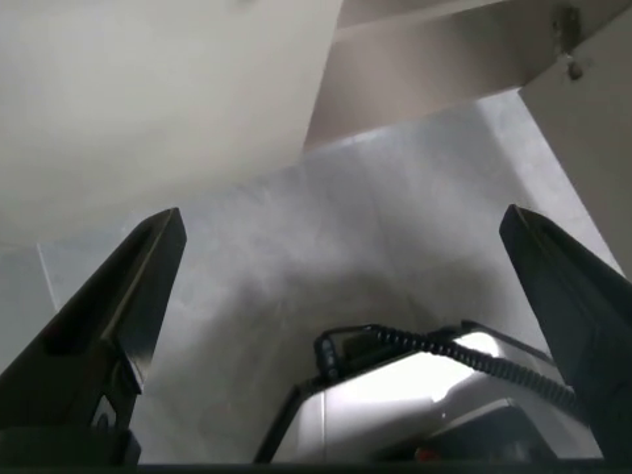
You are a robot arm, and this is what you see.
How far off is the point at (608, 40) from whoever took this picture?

About 0.509 meters.

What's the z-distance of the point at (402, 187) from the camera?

0.757 meters.

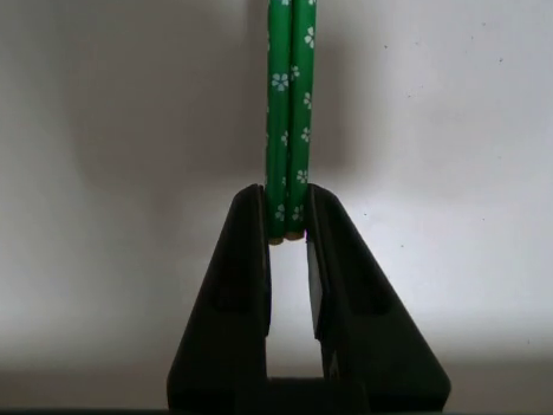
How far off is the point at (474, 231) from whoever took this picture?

About 0.186 meters.

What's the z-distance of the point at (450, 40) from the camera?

0.154 meters.

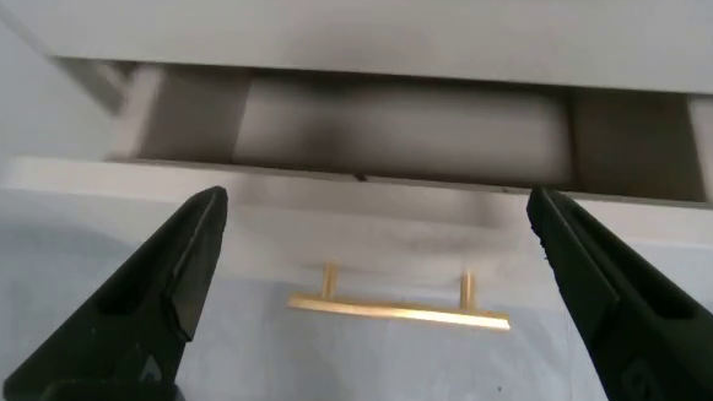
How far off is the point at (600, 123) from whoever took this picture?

About 0.335 meters.

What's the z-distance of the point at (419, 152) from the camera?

0.392 meters.

